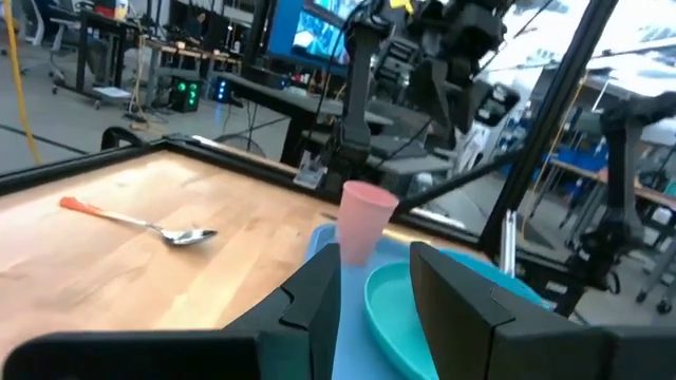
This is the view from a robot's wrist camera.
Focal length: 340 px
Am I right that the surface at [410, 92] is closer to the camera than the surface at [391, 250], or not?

Yes.

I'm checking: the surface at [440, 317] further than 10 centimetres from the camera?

No.

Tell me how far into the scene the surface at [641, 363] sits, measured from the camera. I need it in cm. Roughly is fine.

4 centimetres.

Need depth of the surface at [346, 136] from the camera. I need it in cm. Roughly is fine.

70 centimetres.

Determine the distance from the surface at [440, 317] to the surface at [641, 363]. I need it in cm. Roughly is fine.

5 centimetres.

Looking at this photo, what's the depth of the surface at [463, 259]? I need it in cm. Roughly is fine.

46 centimetres.

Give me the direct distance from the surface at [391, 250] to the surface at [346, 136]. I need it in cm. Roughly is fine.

25 centimetres.

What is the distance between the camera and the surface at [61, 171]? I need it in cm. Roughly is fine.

50 centimetres.

